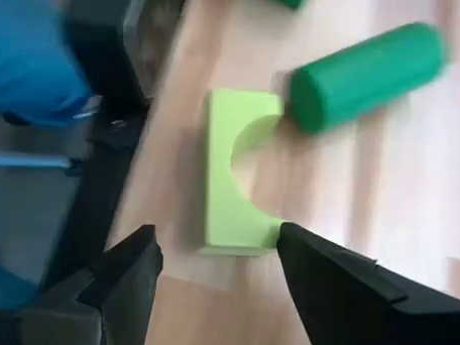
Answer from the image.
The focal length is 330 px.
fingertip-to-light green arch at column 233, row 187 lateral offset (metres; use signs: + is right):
0.004
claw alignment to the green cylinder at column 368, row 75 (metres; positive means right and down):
[0.061, -0.051]
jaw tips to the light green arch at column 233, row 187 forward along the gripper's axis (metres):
0.012
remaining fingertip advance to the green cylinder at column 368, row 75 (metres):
0.044
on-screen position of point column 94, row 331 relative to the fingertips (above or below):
below
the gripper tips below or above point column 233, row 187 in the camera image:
below
